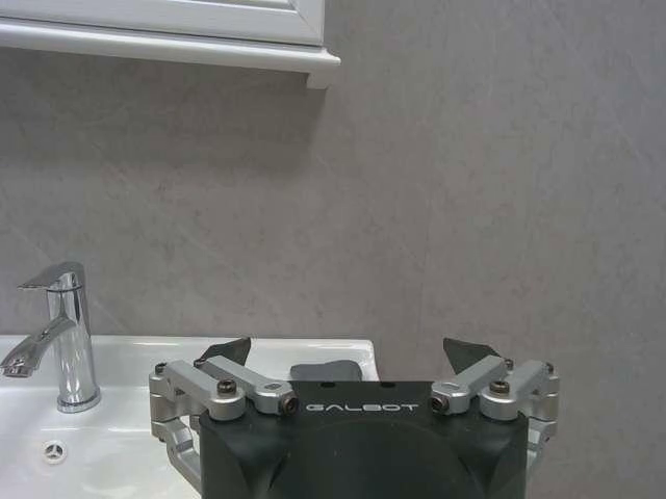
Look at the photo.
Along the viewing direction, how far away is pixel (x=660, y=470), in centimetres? 73.7 cm.
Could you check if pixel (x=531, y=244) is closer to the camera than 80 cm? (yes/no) Yes.
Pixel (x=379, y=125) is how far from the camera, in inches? 22.5 in.
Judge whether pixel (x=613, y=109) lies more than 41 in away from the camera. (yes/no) No.
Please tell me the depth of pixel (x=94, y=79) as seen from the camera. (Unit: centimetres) 51.8 cm.
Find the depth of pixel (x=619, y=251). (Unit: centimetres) 64.8 cm.
